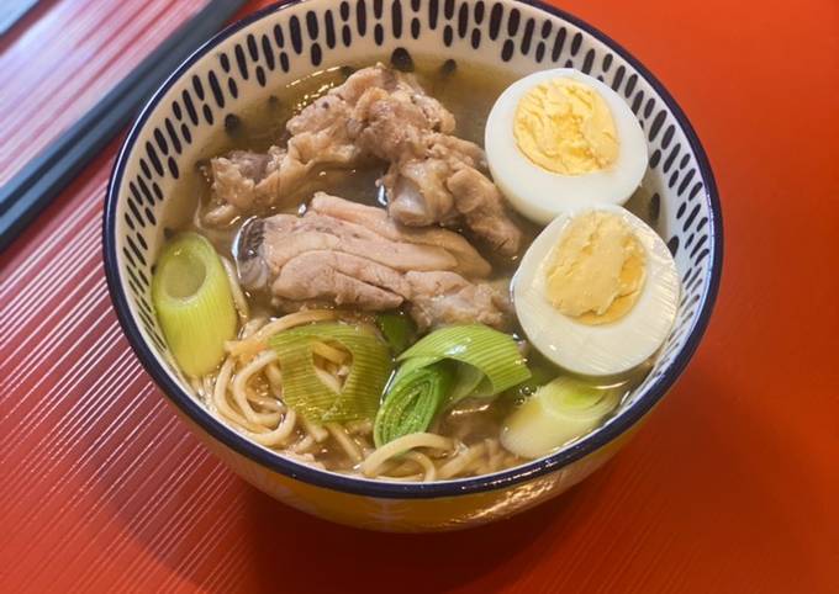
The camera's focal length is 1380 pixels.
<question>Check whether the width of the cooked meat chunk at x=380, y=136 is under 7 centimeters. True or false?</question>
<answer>true</answer>
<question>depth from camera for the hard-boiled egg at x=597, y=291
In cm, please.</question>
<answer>35.4 centimeters</answer>
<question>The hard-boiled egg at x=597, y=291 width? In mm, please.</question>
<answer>42 millimeters</answer>
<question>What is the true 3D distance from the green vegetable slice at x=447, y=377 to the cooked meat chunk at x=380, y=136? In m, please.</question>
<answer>0.074 meters</answer>
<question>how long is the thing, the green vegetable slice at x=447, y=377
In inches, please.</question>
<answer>1.6 inches</answer>
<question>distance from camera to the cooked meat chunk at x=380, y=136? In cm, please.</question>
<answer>38.0 centimeters</answer>
